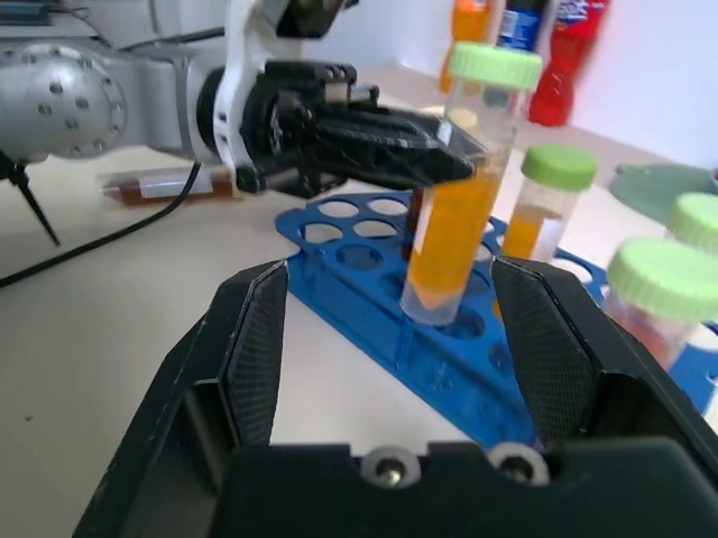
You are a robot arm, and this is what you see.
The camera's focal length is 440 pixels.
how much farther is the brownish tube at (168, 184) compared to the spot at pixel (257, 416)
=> From the viewpoint, the brownish tube at (168, 184) is farther than the spot at pixel (257, 416) by approximately 10.9 in.
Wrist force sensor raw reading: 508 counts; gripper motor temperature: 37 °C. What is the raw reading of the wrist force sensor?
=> 508 counts.
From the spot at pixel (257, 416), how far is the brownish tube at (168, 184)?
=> The direct distance between the spot at pixel (257, 416) and the brownish tube at (168, 184) works out to 12.6 in.
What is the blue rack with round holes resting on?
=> The blue rack is resting on a pale tabletop.
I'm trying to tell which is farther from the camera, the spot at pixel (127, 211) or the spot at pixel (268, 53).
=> Out of the spot at pixel (127, 211) and the spot at pixel (268, 53), the one further from the camera is the spot at pixel (127, 211).
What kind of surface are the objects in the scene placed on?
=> The objects are placed on a light-coloured, smooth tabletop.
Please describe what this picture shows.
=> The picture shows a robotic arm with a black gripper holding a green-capped tube of orange liquid at a blue rack containing other capped tubes, with the dark jaws of another gripper in the foreground and bottles in the background.
